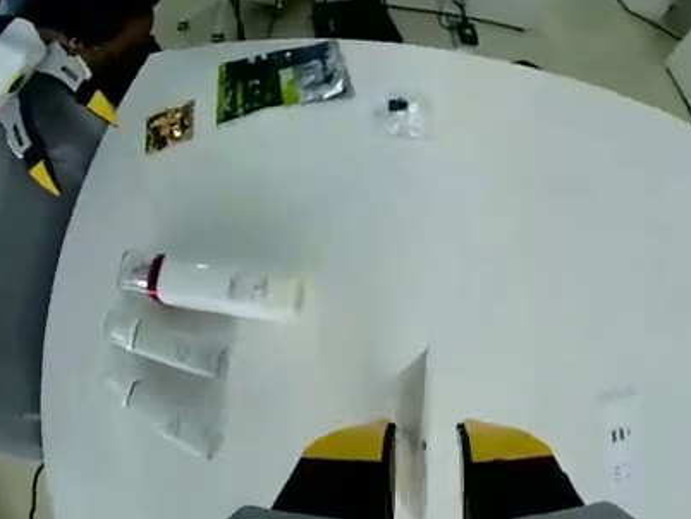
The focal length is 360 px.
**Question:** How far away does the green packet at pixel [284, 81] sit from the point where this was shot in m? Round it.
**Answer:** I'd estimate 0.39 metres.

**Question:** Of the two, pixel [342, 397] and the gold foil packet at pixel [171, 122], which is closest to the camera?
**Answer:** Should be pixel [342, 397].

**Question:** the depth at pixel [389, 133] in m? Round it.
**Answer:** 0.36 metres.

